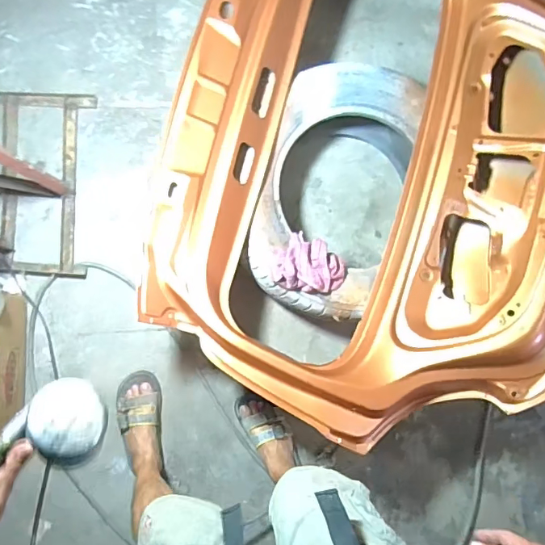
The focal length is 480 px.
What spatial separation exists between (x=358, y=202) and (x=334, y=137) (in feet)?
0.621

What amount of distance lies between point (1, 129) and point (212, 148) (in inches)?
24.31

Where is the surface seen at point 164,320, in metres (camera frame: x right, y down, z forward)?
(-0.227, 0.101, 0.977)

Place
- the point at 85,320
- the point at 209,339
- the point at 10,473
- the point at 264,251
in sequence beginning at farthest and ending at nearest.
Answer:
the point at 85,320, the point at 264,251, the point at 209,339, the point at 10,473

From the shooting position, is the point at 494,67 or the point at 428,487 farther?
the point at 428,487

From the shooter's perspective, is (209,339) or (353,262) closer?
(209,339)

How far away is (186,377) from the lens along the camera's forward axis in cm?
123.3

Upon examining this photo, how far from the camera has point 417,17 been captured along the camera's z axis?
4.680 ft

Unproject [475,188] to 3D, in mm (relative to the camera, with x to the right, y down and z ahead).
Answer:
(451, -185, 1099)

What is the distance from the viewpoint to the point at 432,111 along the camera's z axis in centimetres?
113.6

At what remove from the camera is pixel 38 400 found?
1.529ft

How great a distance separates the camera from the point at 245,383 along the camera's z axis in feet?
3.277

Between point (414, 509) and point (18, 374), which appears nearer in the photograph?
point (18, 374)

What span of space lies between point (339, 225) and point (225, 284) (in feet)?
1.456

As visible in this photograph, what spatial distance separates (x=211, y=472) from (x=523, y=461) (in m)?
0.871

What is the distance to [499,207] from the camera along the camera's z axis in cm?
105.2

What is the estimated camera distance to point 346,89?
1.158 m

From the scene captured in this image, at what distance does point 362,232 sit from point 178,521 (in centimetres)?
89.2

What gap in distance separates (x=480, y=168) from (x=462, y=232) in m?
0.152

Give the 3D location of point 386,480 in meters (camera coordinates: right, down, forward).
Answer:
(0.307, 0.565, 1.277)

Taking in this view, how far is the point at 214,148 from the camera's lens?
3.377ft

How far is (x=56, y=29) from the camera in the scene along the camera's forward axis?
125.7 cm

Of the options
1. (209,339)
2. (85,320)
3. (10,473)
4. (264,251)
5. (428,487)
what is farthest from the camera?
(428,487)
